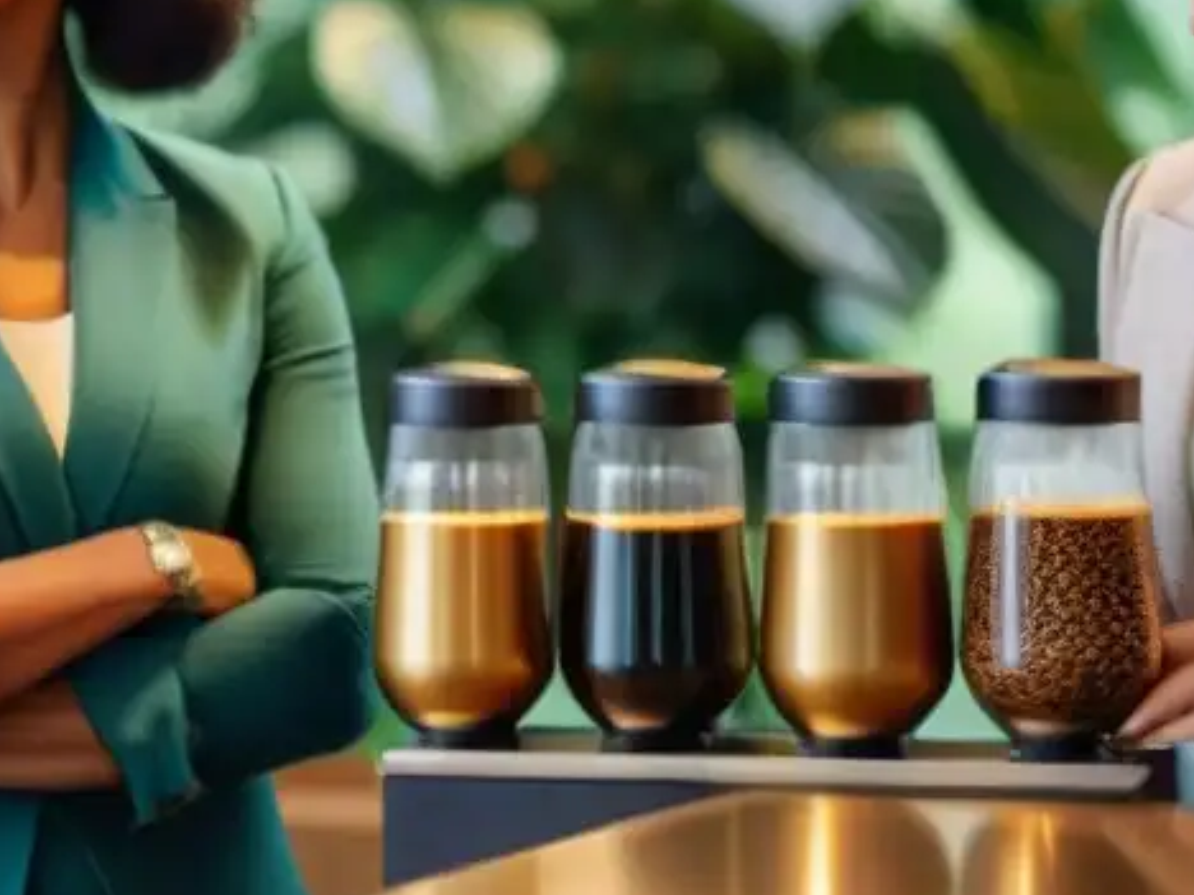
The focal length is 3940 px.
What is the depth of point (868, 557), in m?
2.479
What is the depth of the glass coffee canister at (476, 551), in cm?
250.0
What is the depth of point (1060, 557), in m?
2.453
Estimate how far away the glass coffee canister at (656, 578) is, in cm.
251.0
